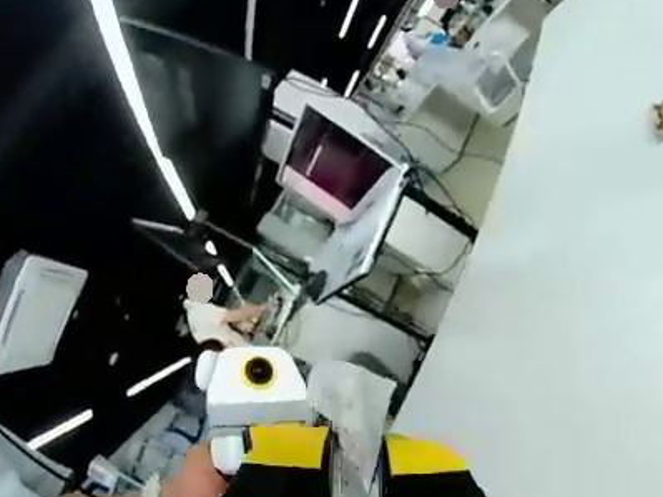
the point at (147, 165) further than 700 centimeters from cam
Return a boolean. false
Could you estimate how far the point at (271, 54) is from the camera? about 385 centimeters
Camera-to-point at (87, 150) range? about 208 centimeters
Find the distance between the point at (569, 125) and the camera. about 40 centimeters
What distance separates the point at (250, 29) from the camera? about 305 centimeters
